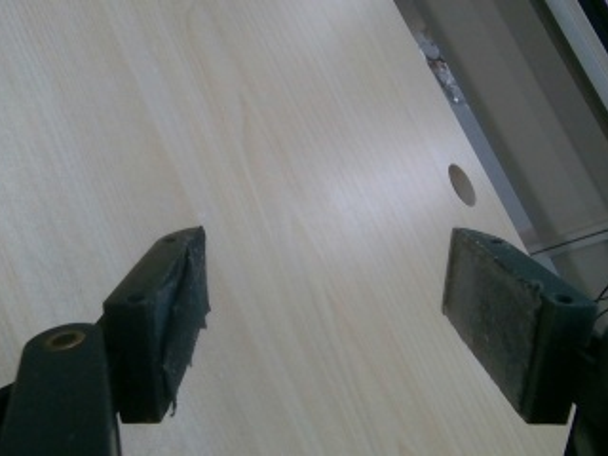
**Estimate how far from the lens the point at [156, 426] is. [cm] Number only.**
16.1

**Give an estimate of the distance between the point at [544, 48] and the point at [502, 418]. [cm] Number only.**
138.2

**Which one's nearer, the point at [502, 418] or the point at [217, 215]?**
point at [217, 215]

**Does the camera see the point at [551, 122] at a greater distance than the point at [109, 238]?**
yes

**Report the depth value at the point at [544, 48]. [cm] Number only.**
134.2

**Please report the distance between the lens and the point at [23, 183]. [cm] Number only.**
15.9

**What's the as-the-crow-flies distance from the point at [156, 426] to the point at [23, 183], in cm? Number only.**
11.0

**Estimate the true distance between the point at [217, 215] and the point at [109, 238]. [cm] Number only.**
5.9

